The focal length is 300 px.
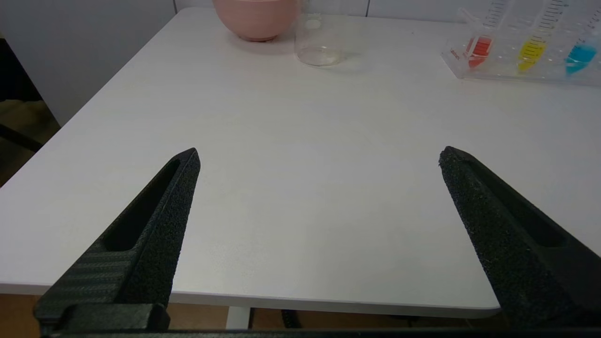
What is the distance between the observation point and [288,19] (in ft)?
1.571

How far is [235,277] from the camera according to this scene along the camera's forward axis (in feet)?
0.703

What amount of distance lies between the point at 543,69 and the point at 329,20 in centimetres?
35.6

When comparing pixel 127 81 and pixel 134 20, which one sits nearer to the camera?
pixel 127 81

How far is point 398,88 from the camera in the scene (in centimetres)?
41.5

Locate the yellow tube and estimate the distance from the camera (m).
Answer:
[530, 49], 0.432 m

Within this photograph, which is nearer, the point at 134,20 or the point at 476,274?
the point at 476,274

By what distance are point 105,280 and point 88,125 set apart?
338 mm

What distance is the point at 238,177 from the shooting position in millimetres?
286

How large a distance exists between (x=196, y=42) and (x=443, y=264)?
477mm

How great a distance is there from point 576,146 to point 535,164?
7.3 cm

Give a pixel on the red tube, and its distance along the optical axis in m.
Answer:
(479,47), 0.454 m

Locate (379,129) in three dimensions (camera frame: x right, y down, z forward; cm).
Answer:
(9.3, -4.2, 34.7)

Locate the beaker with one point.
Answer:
(319, 42)

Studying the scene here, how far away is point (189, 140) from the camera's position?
32.3 cm

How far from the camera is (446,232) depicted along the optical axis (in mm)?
250

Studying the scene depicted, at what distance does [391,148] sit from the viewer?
0.324 metres

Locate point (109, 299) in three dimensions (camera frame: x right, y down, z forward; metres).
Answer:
(-0.038, 0.027, 0.061)

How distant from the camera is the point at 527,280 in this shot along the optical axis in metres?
0.072

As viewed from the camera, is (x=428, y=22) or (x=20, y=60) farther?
(x=20, y=60)
